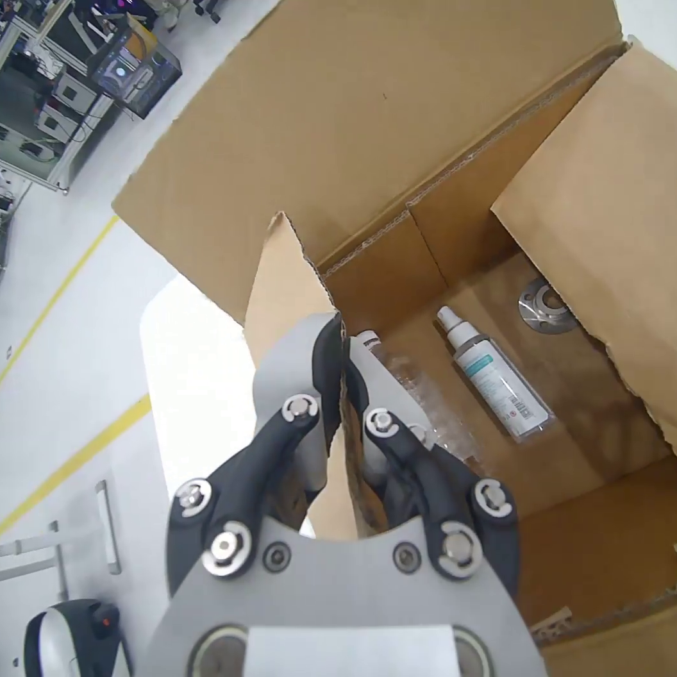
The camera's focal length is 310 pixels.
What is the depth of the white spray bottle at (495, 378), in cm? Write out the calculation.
Physical span ≈ 14.1 cm
Endpoints: (440, 308), (537, 431)
Span in the image = √((537 − 440)² + (431 − 308)²) = 157 px
Depth = focal length × physical span / span in the image = 310 × 14.1 / 157 = 27.8 cm
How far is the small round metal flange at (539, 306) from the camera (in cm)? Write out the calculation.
Physical span ≈ 5.4 cm
Endpoints: (525, 288), (561, 333)
Span in the image = √((561 − 525)² + (333 − 288)²) = 58 px
Depth = focal length × physical span / span in the image = 310 × 5.4 / 58 = 28.9 cm
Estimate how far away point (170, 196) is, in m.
0.202
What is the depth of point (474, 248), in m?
0.276
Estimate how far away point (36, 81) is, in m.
2.241
